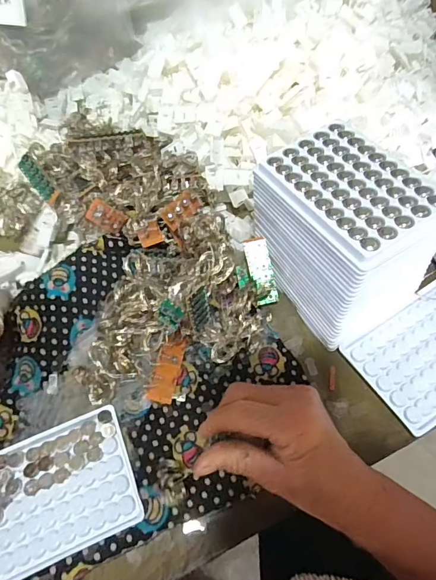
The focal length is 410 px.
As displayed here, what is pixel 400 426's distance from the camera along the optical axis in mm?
333

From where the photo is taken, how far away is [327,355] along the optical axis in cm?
37.2

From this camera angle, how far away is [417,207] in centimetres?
29.2

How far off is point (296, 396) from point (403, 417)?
0.377ft

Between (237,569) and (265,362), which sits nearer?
(265,362)

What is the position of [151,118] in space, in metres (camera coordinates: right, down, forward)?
(-0.082, -0.211, 0.507)

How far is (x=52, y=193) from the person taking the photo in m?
0.443

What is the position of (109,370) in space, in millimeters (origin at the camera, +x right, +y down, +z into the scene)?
(-98, 73, 369)

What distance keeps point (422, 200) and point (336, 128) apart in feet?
0.319

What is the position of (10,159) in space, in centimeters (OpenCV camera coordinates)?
(-24.6, -15.5, 48.8)

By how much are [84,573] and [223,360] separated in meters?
0.189

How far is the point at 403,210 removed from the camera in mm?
292

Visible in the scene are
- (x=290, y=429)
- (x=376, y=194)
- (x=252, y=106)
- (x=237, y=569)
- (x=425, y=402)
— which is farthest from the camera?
(x=237, y=569)

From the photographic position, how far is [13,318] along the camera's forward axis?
1.287 feet

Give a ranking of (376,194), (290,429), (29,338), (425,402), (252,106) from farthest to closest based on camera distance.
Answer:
(252,106)
(29,338)
(425,402)
(376,194)
(290,429)

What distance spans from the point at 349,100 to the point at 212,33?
0.569 ft

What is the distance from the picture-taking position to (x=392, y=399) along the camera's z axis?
0.344 m

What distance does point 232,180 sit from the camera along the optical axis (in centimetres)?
43.8

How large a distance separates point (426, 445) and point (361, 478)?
807 millimetres

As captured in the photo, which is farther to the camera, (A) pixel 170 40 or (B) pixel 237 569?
(B) pixel 237 569

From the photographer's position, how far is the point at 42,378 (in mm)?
370

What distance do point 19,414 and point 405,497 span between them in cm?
31.2

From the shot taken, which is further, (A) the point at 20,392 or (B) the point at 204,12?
(B) the point at 204,12
